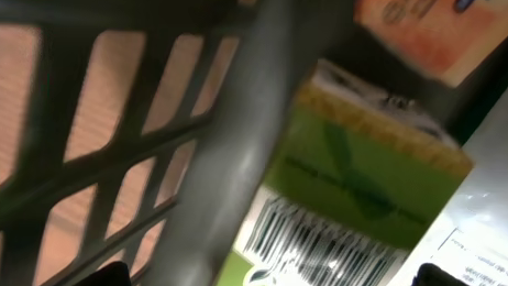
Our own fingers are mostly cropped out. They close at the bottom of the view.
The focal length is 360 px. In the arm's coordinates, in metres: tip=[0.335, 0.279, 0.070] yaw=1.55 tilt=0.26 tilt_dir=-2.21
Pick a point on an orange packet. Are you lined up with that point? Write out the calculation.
Orange packet: at (442, 6)
Spot straight below the gripper: (264, 281)
Gap right in the picture ≈ 0.034 m
Gap up in the picture ≈ 0.068 m
Picture right, in the arm's axes = (cos(yaw), sin(yaw)) = (cos(1.55), sin(1.55)) = (0.021, 1.000)
Picture up, in the arm's axes = (-sin(yaw), cos(yaw)) = (-1.000, 0.021)
Move = gap right * picture right + gap up * picture up = 0.034 * (0.021, 1.000) + 0.068 * (-1.000, 0.021) = (-0.067, 0.035) m
Target = tip + move = (0.335, 0.279) + (-0.067, 0.035) = (0.268, 0.314) m
Length of the move = sqrt((-0.067)^2 + 0.035^2) = 0.076 m
Lined up (within 0.02 m)? 0.076 >= 0.02, so no
